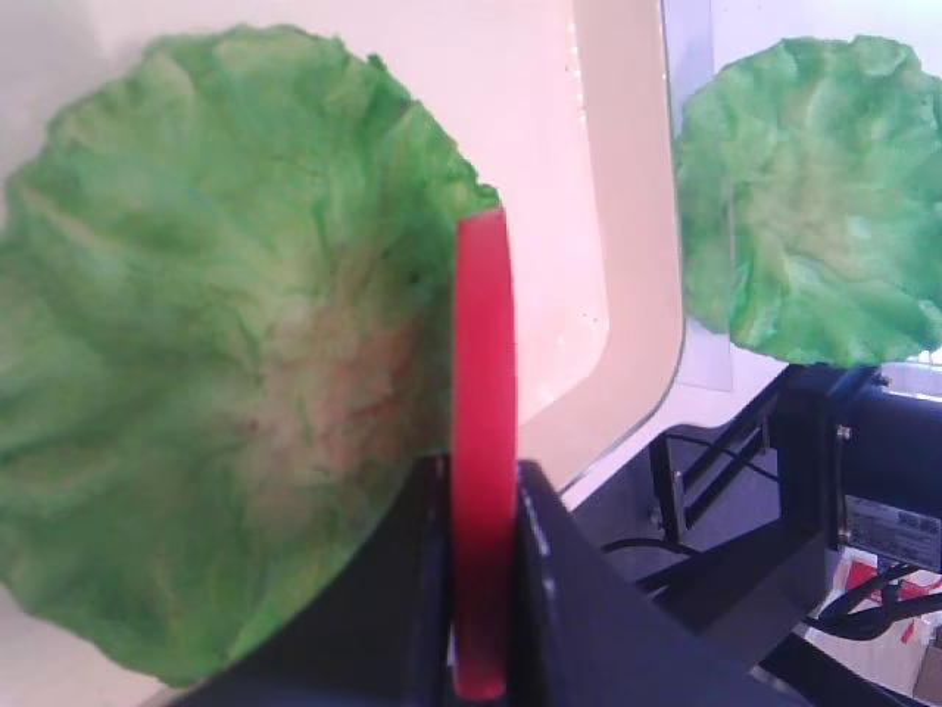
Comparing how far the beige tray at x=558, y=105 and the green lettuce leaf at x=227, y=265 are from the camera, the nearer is the green lettuce leaf.
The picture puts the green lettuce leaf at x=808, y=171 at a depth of 24.2 centimetres.
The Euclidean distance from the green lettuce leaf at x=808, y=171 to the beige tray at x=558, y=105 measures 9.2 centimetres.
